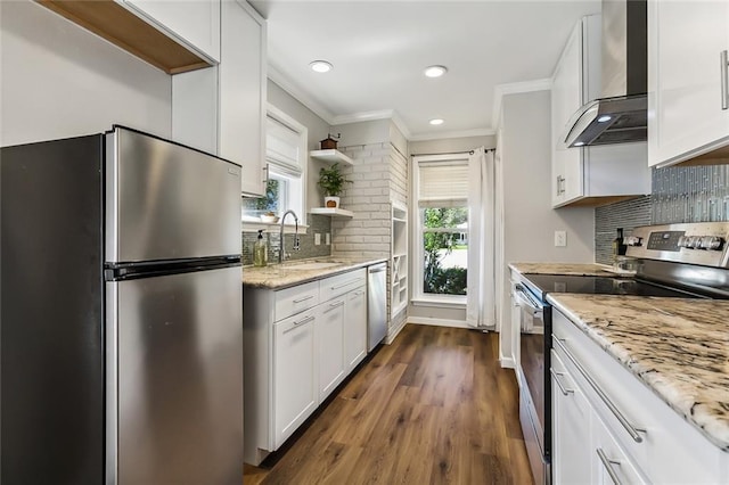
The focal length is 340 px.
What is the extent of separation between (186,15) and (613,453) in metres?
2.14

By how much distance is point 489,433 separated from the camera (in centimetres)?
202

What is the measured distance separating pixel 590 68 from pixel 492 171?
203 centimetres

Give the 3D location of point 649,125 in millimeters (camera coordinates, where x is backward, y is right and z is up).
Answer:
(-1241, 1029, 421)

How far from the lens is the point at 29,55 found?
1.26 m

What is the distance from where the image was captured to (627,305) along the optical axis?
1.06 meters

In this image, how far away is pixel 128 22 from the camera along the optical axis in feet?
4.63

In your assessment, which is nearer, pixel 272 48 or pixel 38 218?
pixel 38 218

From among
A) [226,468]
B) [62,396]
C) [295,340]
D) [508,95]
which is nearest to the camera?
[62,396]

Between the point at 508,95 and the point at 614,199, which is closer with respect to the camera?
the point at 614,199

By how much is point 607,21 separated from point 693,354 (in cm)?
198

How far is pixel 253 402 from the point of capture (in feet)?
5.68

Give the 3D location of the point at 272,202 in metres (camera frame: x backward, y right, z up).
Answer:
(-2.88, -0.77, 0.34)

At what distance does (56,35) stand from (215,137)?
665 millimetres

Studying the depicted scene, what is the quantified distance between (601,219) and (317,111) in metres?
2.68

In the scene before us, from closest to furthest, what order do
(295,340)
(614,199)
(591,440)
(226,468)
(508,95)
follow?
(591,440) → (226,468) → (295,340) → (614,199) → (508,95)

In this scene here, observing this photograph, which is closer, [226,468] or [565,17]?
[226,468]

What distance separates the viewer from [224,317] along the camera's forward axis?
1409mm

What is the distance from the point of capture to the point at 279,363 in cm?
174

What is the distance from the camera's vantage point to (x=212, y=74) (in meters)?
1.77

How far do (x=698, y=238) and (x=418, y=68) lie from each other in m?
2.11

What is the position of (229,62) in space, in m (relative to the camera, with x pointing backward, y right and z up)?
(-1.83, -0.72, 0.96)

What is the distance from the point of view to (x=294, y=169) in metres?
3.13
